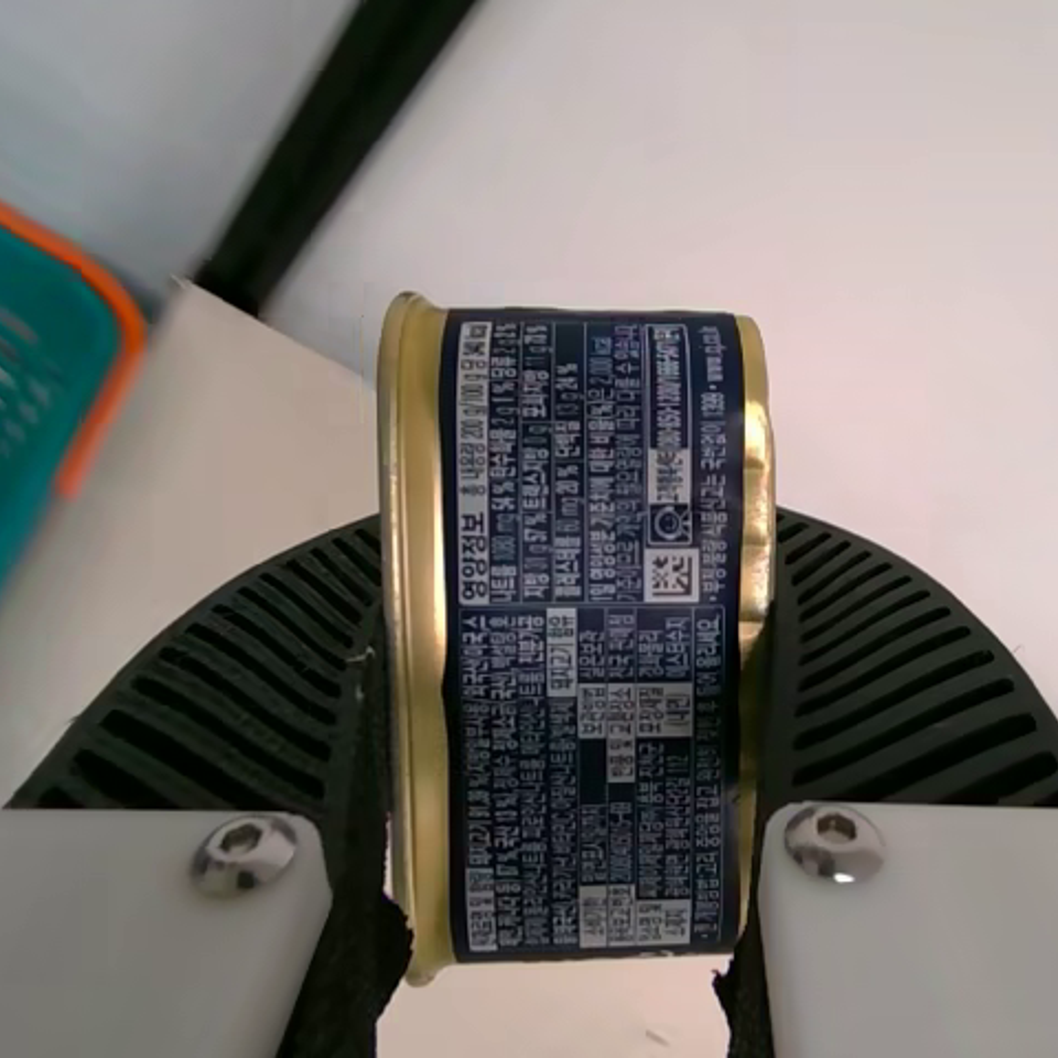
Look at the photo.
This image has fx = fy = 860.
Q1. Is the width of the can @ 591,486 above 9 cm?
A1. No

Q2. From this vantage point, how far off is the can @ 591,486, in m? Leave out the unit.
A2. 0.102

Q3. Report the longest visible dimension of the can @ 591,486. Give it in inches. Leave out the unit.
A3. 3.2

